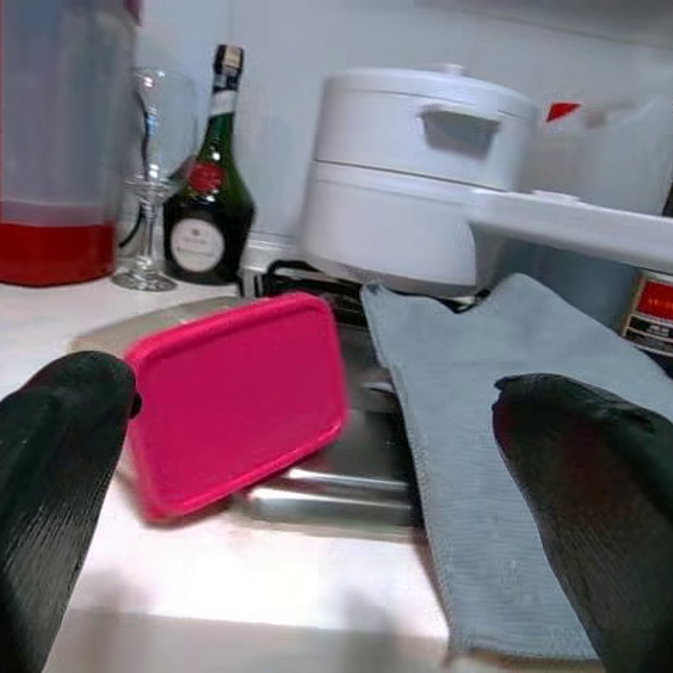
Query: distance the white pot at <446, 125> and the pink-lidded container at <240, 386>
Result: 32.3 cm
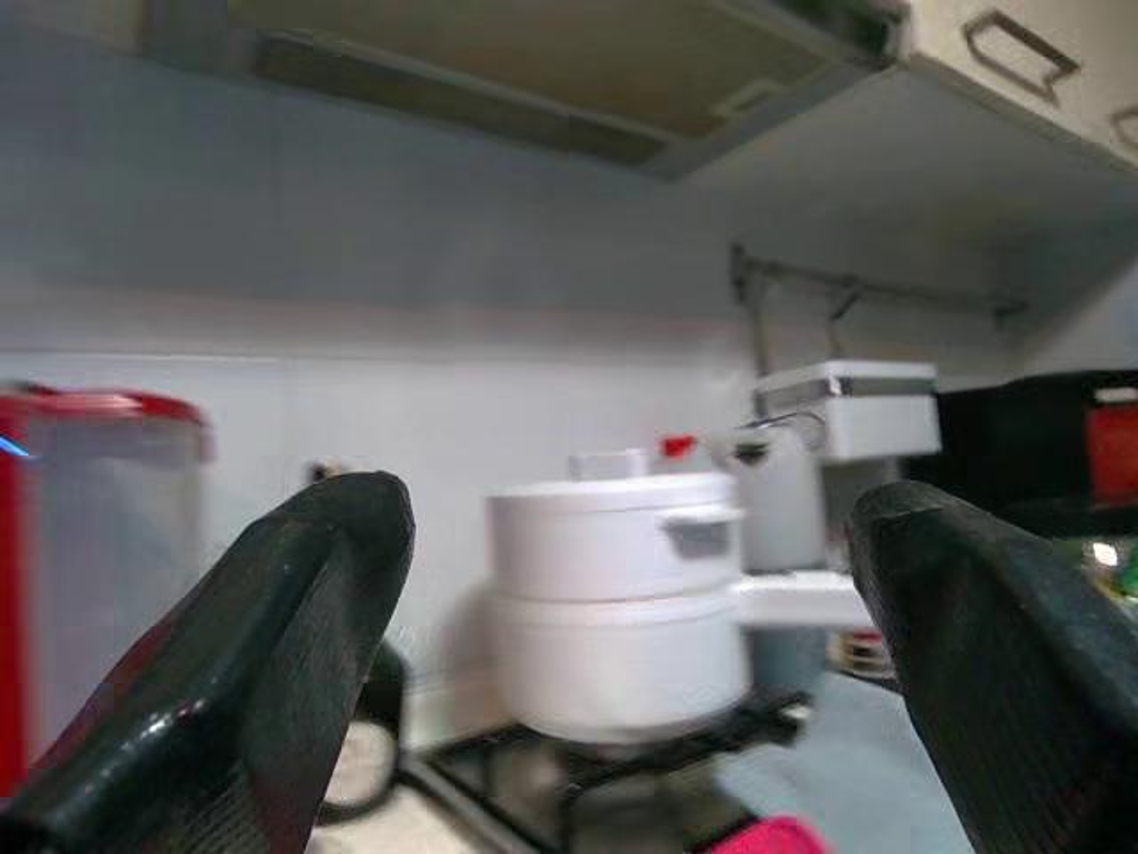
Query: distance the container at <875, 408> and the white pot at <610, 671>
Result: 57.0 cm
